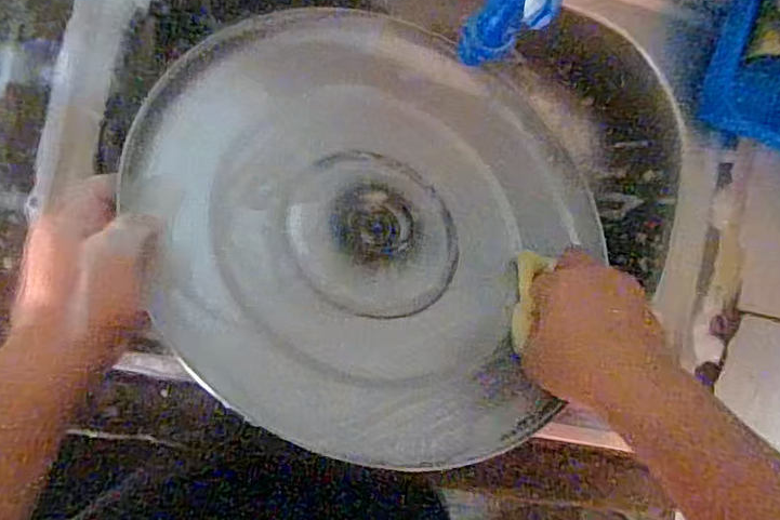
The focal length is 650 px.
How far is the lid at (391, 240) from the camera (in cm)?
52.9
